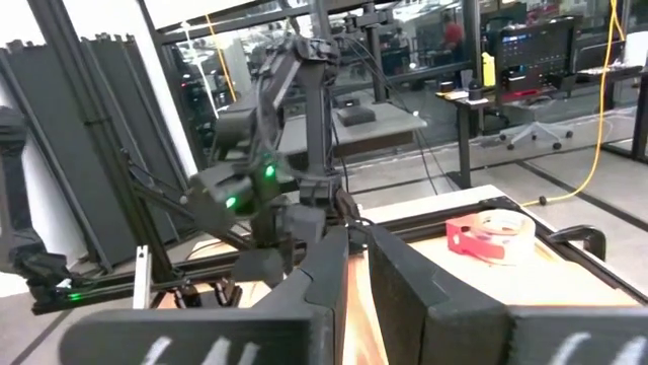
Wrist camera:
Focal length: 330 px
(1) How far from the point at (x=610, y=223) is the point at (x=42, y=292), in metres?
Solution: 2.60 m
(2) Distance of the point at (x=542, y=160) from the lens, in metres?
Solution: 2.96 m
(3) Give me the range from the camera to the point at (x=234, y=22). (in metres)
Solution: 3.35 m
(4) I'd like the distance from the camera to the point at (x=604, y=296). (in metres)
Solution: 0.43 m
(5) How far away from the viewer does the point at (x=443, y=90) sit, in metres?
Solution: 2.82 m
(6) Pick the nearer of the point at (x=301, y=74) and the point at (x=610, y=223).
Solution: the point at (x=301, y=74)
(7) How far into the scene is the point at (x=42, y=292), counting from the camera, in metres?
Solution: 0.66 m
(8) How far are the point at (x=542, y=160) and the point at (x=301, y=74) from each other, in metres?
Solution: 3.08 m
